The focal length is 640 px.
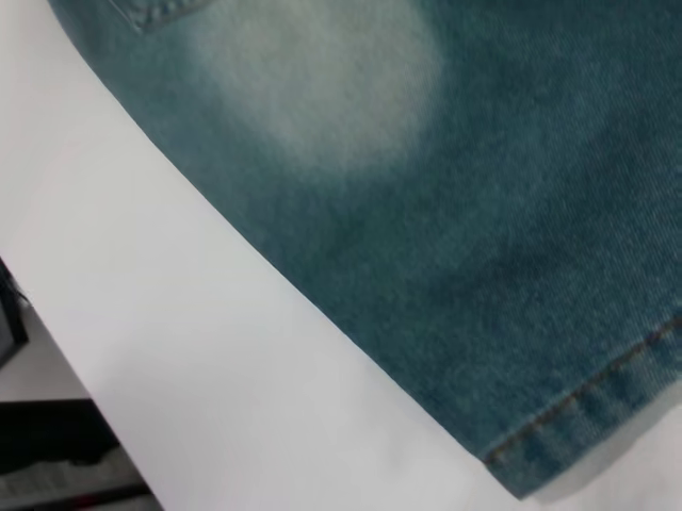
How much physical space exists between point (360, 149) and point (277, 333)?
0.082 m

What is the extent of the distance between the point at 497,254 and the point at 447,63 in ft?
0.253

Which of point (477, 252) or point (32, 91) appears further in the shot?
point (32, 91)

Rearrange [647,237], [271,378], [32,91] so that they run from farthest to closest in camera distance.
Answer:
[32,91] → [271,378] → [647,237]

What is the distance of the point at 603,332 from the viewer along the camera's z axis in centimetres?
20.6

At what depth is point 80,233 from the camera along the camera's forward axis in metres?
0.330

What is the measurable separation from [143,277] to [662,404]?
222 mm

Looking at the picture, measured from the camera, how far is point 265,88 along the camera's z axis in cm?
28.7

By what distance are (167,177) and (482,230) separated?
15.7 centimetres

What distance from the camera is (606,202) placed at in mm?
211

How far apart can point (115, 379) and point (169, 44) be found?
0.164 metres

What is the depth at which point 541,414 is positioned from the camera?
210 millimetres

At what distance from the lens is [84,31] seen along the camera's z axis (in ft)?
1.153

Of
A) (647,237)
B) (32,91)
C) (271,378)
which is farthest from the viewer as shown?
(32,91)

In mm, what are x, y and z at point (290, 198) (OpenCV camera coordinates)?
(-24, -25, 271)

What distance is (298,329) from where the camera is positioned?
0.260 m

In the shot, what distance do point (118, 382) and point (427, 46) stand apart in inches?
7.99

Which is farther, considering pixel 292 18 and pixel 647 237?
pixel 292 18

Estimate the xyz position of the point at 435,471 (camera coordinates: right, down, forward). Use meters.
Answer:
(0.030, 0.074, 0.225)

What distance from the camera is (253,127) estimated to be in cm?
28.7

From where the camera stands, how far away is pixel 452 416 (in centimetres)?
22.4

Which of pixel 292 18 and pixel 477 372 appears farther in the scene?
pixel 292 18

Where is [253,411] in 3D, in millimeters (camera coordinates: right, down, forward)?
(-39, 63, 265)
